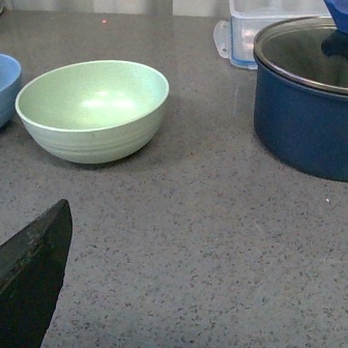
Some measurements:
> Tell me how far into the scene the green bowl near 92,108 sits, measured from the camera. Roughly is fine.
0.42 meters.
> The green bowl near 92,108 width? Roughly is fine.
0.12 meters.
